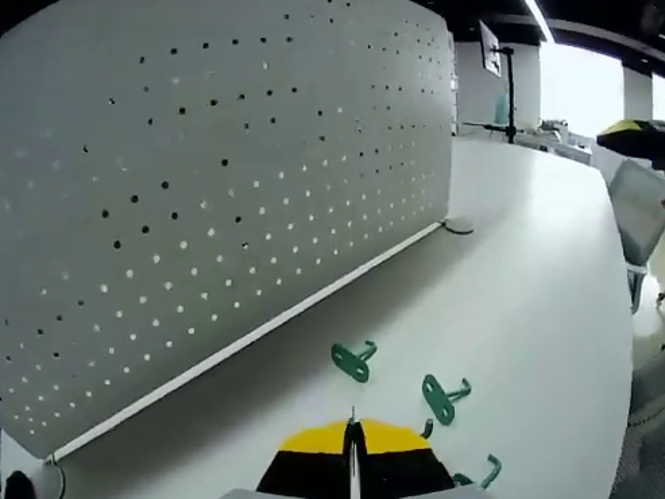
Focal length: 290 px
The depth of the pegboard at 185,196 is 0.201 m.
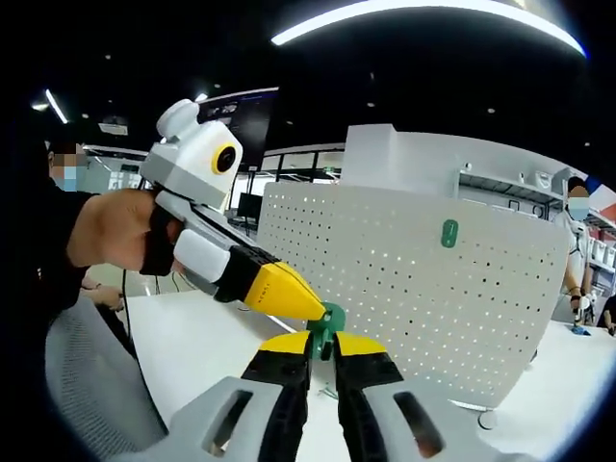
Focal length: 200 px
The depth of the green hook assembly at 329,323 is 0.125 m.
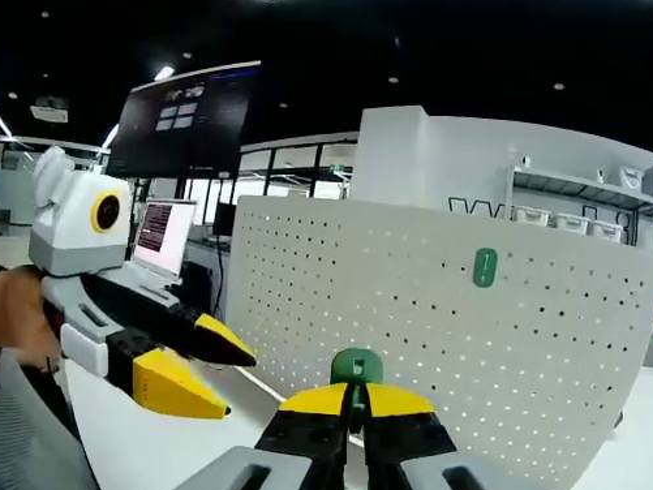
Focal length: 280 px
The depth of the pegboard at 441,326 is 0.298 m.
